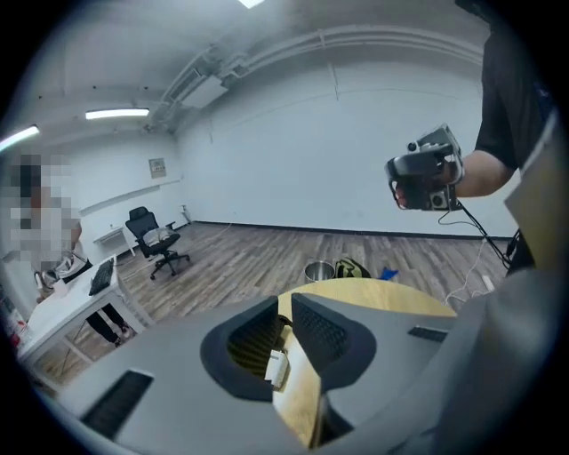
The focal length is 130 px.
how far is point <352, 216> from point <290, 233> in real life
Measure in m. Format: JSON -> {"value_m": 1.17}
Please tell me the depth of point <187, 153> as seen from the camera. Measure in m. Format: JSON -> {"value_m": 3.17}
Along the viewing direction, how far away is point <290, 233> in m? Format: JSON -> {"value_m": 2.57}
Range to point <256, 125> in m? Format: JSON -> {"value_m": 2.14}
From the camera's viewpoint, is point <352, 216> closer in than point <243, 299>? Format: JSON -> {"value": false}
